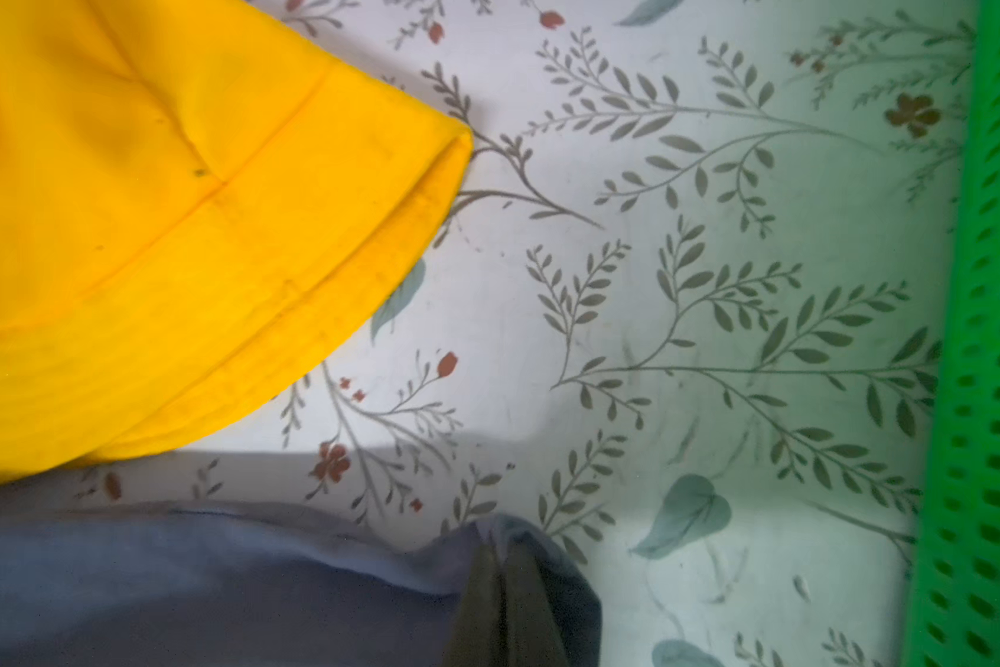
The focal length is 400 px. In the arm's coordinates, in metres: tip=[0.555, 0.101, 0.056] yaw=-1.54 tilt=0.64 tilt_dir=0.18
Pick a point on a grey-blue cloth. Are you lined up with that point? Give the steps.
Grey-blue cloth: at (218, 604)
Spot straight below the gripper: (516, 532)
Gap right in the picture ≈ -0.103 m
Gap up in the picture ≈ -0.026 m
Picture right, in the arm's axes = (cos(yaw), sin(yaw)) = (cos(-1.54), sin(-1.54)) = (0.031, -1.000)
Picture up, in the arm's axes = (-sin(yaw), cos(yaw)) = (1.000, 0.031)
Move = gap right × picture right + gap up × picture up = -0.103 × (0.031, -1.000) + (-0.026) × (1.000, 0.031) = (-0.029, 0.102) m
Target = tip + move = (0.555, 0.101) + (-0.029, 0.102) = (0.526, 0.203) m
Distance to move = √((-0.029)² + 0.102²) = 0.106 m
Lined up (within 0.02 m)? 0.106 ≥ 0.02, so no
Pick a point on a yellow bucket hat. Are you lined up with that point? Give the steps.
Yellow bucket hat: at (198, 193)
Spot straight below the gripper: (516, 532)
Gap right in the picture ≈ -0.106 m
Gap up in the picture ≈ 0.102 m
Picture right, in the arm's axes = (cos(yaw), sin(yaw)) = (cos(-1.54), sin(-1.54)) = (0.031, -1.000)
Picture up, in the arm's axes = (-sin(yaw), cos(yaw)) = (1.000, 0.031)
Move = gap right × picture right + gap up × picture up = -0.106 × (0.031, -1.000) + 0.102 × (1.000, 0.031) = (0.099, 0.109) m
Target = tip + move = (0.555, 0.101) + (0.099, 0.109) = (0.654, 0.210) m
Distance to move = √(0.099² + 0.109²) = 0.147 m
Lined up (within 0.02 m)? 0.147 ≥ 0.02, so no
